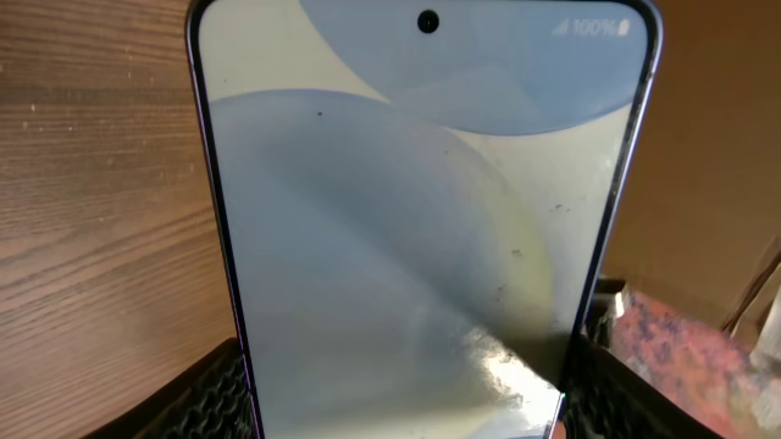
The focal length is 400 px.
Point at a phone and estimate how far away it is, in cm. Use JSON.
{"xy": [421, 123], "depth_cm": 6.9}
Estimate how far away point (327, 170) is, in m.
0.072
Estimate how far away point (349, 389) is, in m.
0.091
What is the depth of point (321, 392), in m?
0.091
